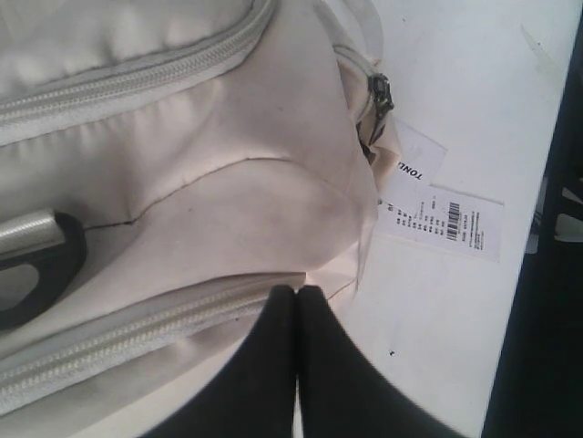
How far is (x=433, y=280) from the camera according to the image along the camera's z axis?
1.109 ft

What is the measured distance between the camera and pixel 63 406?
12.6cm

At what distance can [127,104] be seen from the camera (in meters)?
0.142

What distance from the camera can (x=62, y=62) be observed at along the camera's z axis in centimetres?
14.0

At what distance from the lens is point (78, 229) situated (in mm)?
136

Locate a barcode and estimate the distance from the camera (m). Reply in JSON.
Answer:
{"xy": [453, 222], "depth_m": 0.352}

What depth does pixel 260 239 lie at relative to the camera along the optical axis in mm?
136

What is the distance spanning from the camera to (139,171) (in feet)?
0.477

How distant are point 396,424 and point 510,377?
0.318m

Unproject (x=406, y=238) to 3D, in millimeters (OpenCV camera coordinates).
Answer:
(89, 30, 343)

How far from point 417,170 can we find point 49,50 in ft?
0.928

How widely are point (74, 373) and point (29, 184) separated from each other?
0.058m

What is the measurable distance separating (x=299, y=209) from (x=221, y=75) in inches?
2.04

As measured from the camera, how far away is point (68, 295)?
128 mm

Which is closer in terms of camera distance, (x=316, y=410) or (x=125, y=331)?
(x=316, y=410)

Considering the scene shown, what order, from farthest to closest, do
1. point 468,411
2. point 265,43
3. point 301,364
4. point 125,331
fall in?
point 468,411
point 265,43
point 125,331
point 301,364

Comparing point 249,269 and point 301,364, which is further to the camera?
point 249,269

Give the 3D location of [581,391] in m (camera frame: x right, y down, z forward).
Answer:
(0.215, 0.141, 0.333)
